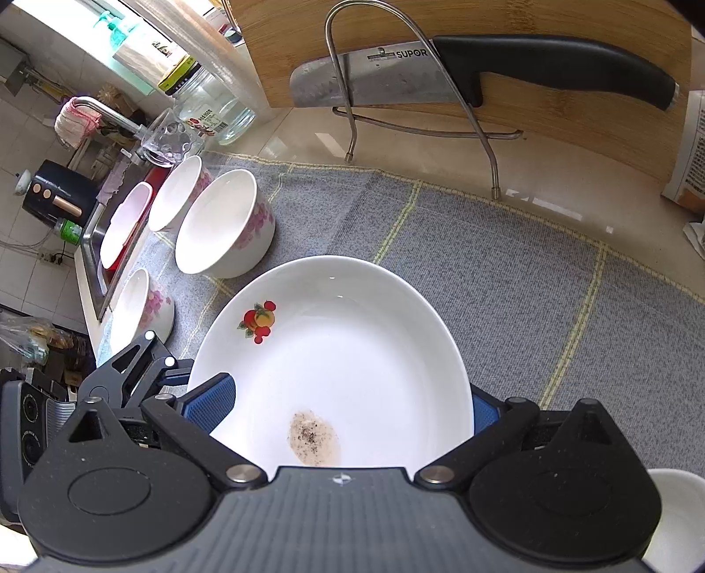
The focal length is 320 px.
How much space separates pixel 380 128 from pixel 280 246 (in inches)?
5.86

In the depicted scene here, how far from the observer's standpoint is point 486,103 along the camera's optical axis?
15.4cm

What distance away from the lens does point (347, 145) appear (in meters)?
0.29

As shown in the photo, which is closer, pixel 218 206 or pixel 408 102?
pixel 408 102

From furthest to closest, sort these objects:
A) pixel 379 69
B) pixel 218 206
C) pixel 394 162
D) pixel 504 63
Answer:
pixel 218 206 > pixel 394 162 > pixel 379 69 > pixel 504 63

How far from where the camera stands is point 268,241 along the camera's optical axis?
284mm

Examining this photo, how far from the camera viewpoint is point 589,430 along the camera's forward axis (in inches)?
2.64

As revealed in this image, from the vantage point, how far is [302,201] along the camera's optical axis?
29.3 centimetres

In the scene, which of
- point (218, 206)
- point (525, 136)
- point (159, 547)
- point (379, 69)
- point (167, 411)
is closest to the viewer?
point (159, 547)

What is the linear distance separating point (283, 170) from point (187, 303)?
18.2 centimetres

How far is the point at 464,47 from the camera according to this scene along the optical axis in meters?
0.12

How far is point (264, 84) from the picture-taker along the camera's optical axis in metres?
0.27

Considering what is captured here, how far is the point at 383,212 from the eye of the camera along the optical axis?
9.76 inches

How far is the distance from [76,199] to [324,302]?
1225 mm

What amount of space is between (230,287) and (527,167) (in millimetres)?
283

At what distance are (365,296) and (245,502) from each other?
0.11 metres

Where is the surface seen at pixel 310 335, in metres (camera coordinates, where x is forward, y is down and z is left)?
(0.172, 0.018, 0.016)

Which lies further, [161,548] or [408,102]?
[408,102]

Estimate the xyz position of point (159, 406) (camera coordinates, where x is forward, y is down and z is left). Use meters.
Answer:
(0.084, 0.032, 0.055)

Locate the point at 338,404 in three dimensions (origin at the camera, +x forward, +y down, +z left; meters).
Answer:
(0.154, 0.050, 0.001)

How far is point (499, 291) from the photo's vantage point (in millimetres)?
184

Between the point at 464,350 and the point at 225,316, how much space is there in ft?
0.46

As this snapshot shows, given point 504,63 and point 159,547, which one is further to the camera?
point 504,63
